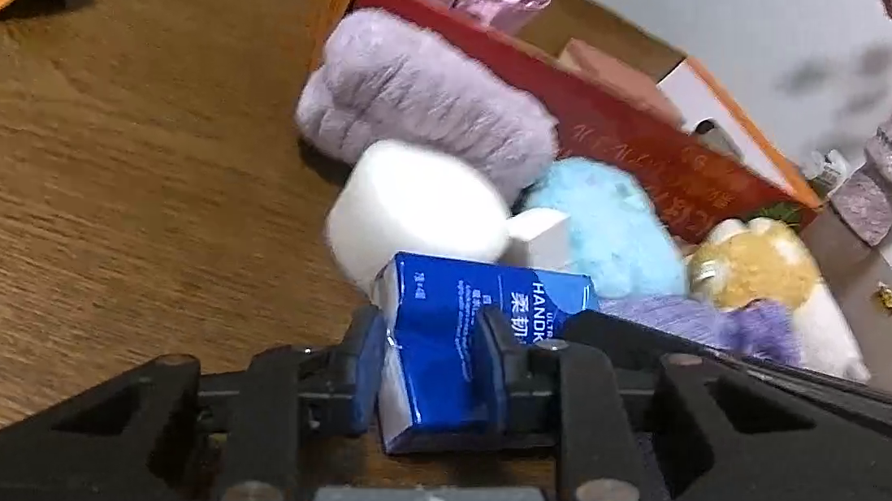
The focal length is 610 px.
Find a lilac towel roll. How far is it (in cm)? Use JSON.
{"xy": [391, 78], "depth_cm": 21.1}
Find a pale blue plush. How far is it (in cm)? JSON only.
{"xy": [621, 247], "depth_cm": 24.0}
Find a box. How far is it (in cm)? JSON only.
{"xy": [694, 184], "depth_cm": 30.7}
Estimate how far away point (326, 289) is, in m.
0.19
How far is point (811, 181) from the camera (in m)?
0.81
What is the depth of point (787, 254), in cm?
28.3
